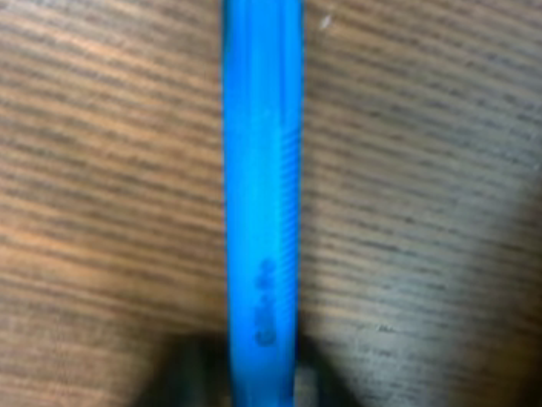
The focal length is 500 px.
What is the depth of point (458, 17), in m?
0.075
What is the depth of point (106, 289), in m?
0.091
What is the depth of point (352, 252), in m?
0.092
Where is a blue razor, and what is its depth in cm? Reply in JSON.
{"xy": [263, 5], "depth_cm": 6.2}
